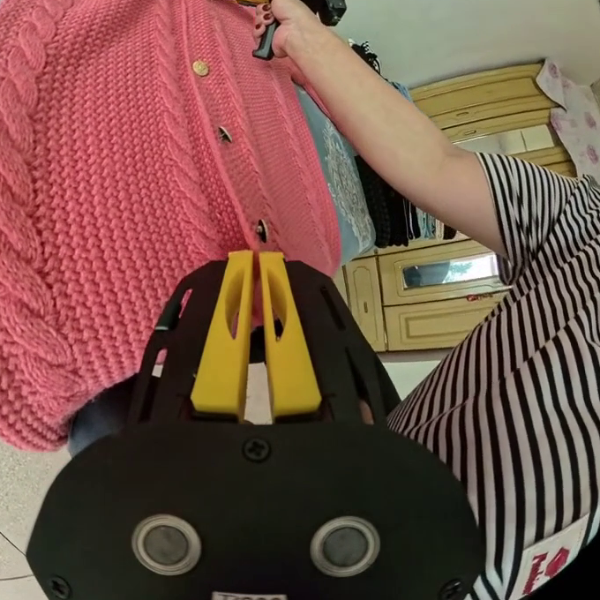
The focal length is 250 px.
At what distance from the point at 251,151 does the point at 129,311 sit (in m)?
0.20

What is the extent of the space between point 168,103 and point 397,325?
1831 millimetres

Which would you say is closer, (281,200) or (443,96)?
(281,200)

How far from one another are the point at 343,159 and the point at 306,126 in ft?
0.88

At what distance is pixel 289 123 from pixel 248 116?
111 millimetres

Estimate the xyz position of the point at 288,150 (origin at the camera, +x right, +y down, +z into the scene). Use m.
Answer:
(-0.009, -0.205, 0.303)

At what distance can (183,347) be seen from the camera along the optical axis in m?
0.07

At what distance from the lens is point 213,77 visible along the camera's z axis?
175 millimetres

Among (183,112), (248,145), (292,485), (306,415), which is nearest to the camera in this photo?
(292,485)

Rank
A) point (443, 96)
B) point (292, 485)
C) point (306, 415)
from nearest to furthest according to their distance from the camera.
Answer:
1. point (292, 485)
2. point (306, 415)
3. point (443, 96)

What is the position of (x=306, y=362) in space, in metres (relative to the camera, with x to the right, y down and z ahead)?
(0.002, 0.020, 0.078)

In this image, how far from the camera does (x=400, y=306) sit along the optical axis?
5.551ft

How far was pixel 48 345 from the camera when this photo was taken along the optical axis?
8.0 centimetres

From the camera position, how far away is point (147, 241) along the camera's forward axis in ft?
0.44

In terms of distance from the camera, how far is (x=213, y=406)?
63 millimetres

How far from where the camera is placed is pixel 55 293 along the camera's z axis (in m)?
0.09

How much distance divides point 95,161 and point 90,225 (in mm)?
44

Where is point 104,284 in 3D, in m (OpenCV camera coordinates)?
(-0.107, -0.005, 0.109)

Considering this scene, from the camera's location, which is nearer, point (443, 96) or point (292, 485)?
point (292, 485)

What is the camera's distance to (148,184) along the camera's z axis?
5.34 inches

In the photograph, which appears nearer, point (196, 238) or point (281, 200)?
point (196, 238)

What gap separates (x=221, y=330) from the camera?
0.08m

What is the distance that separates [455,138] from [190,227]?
5.152 feet
